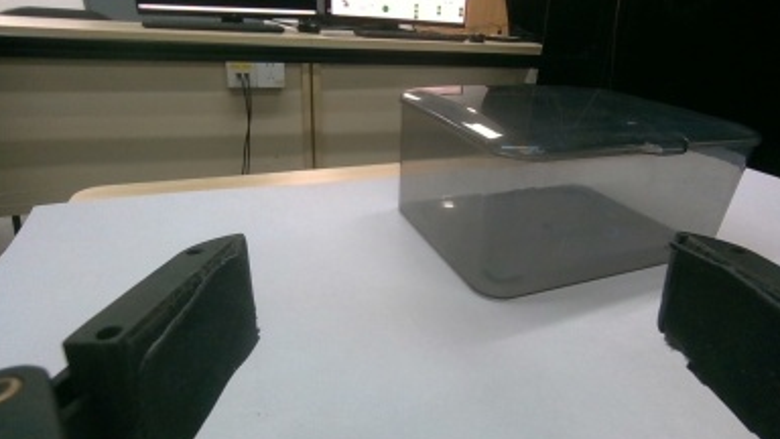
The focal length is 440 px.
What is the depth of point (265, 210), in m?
0.379
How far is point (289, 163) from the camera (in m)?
1.534
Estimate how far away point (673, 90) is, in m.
1.359
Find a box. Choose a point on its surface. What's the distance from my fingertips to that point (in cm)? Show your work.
Where the fingertips would meet: at (450, 253), depth ≈ 11.4 cm
Box: at (565, 183), depth ≈ 25.8 cm
Forward = object depth - fingertip depth = 25.8 - 11.4 = 14.4 cm
Right of the fingertips ≈ 8.0 cm
Down from the fingertips ≈ -3.1 cm
Straight-line distance = √(forward² + right² + down²) = √(14.4² + 8.0² + (-3.1)²) = 16.8 cm
